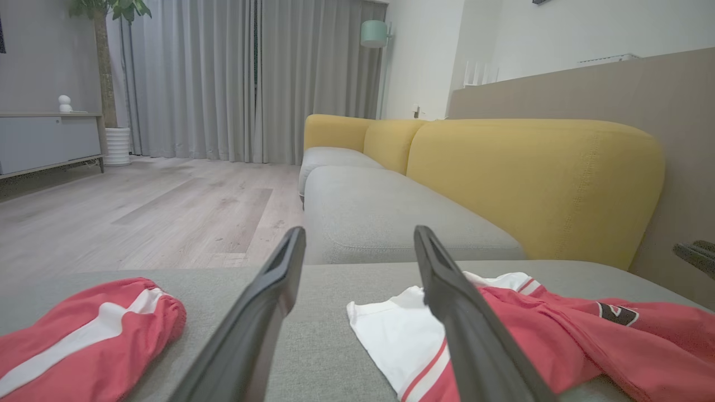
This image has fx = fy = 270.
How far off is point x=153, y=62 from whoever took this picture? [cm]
About 295.6 cm
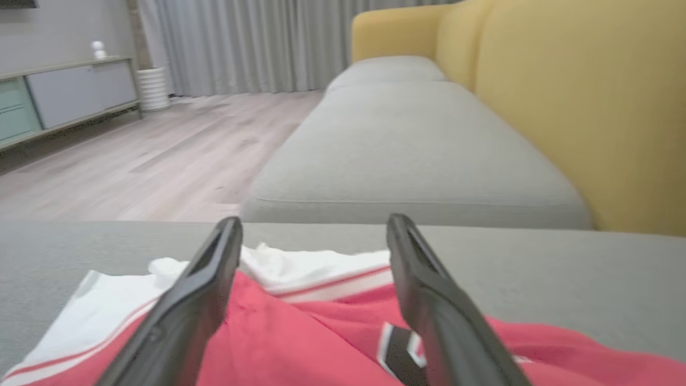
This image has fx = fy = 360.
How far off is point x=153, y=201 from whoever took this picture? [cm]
About 136.1 cm
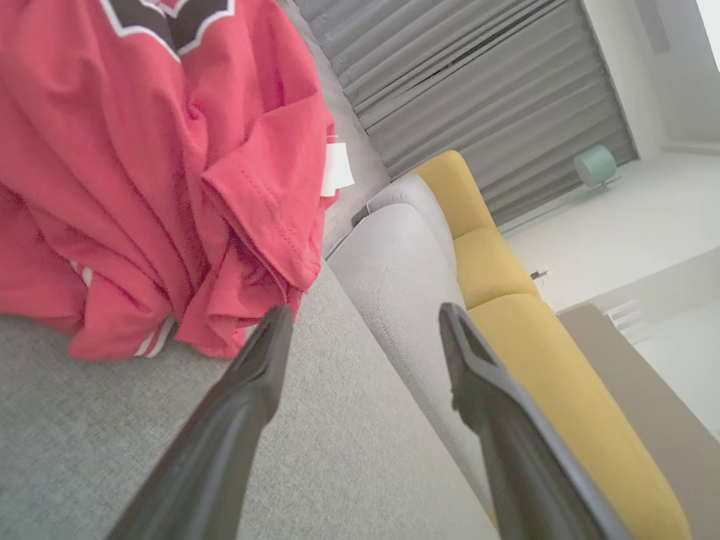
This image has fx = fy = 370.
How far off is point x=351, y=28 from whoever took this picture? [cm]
About 326.5 cm
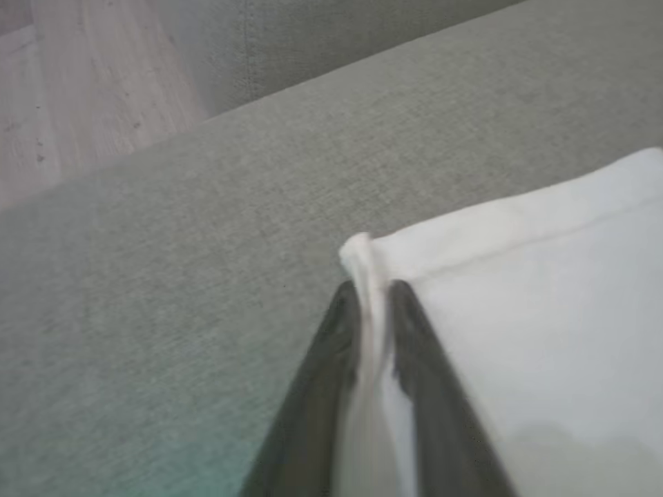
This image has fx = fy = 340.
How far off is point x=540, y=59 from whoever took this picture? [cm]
About 13.1 cm
